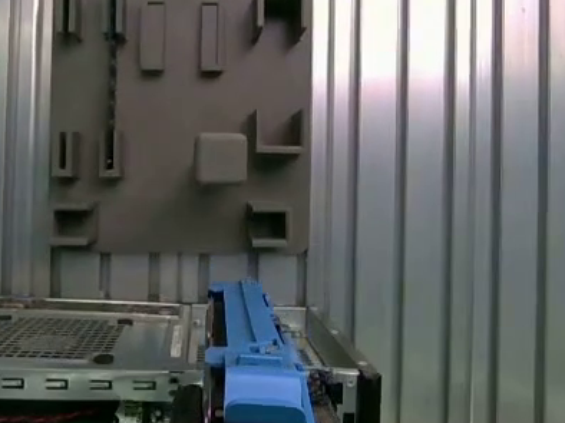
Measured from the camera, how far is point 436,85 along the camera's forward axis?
0.476 metres

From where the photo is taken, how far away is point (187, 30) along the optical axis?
435mm

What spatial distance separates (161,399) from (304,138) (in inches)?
8.35

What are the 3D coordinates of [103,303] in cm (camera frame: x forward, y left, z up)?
(43.5, 13.9, -7.2)

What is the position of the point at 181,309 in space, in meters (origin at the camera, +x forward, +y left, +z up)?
(0.429, 0.077, -0.074)

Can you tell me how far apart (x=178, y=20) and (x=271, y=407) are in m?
0.374

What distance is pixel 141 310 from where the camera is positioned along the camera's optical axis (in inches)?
16.68

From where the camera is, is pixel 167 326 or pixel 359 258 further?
pixel 359 258

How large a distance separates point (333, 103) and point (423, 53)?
8.6 cm

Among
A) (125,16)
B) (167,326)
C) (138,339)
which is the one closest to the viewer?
(138,339)

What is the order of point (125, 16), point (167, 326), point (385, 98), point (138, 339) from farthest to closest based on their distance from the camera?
point (385, 98)
point (125, 16)
point (167, 326)
point (138, 339)

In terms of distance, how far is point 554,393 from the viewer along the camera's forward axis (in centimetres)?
50.1

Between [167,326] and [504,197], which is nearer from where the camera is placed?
[167,326]

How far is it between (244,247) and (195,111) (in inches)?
4.53

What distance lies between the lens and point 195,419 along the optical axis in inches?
5.22

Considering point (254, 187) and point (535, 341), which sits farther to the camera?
point (535, 341)

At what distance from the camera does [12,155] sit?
43.2 centimetres

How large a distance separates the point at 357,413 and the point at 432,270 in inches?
8.02

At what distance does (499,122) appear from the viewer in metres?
0.488

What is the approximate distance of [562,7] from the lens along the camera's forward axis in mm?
488

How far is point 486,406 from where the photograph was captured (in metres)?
0.494

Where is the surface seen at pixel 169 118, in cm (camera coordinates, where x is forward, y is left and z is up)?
(43.8, 8.9, 7.3)
